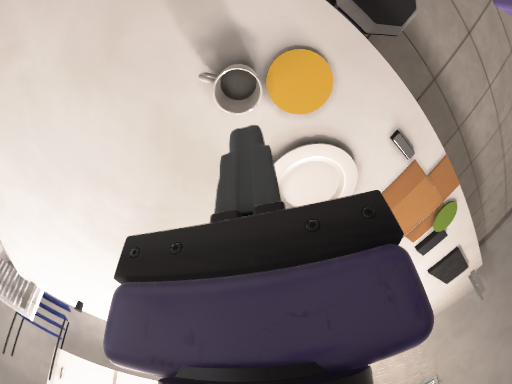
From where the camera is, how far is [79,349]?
8.352 ft

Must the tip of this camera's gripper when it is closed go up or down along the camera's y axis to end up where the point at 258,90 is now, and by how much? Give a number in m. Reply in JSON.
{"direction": "up", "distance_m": 0.163}

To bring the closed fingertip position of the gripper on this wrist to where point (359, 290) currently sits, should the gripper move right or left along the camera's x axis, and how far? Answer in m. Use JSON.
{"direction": "right", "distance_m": 0.029}

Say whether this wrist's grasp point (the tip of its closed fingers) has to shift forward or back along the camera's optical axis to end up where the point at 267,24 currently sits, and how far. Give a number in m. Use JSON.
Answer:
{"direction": "forward", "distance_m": 0.210}

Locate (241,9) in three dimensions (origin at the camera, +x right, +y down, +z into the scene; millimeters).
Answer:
(-29, -365, 337)

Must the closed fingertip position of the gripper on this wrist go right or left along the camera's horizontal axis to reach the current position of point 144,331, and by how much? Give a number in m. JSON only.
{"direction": "left", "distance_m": 0.026}

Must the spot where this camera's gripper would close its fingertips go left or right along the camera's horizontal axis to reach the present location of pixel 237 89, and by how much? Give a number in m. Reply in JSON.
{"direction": "left", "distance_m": 0.035}

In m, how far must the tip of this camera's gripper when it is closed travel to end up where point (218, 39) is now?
0.367

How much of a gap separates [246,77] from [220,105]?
105 mm

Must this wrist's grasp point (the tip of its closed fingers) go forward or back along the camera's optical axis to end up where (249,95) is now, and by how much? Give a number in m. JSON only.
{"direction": "forward", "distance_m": 0.302}

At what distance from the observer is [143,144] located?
0.511 m

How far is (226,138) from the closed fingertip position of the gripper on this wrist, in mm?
388

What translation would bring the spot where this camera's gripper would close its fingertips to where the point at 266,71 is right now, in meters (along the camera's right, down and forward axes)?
(0.027, -0.225, 0.275)

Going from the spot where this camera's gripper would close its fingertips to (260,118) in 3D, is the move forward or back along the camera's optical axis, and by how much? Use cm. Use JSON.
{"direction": "forward", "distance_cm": 34.3}

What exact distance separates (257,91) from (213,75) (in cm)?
9.7

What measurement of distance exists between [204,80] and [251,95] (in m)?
0.122

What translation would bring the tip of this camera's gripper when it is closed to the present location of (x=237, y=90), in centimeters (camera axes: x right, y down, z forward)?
(-3.5, -18.7, 29.3)

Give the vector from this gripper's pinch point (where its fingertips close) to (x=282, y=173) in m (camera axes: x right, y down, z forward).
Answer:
(0.074, -0.015, 0.424)

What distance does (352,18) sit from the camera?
2.492 ft

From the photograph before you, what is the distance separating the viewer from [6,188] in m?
0.540
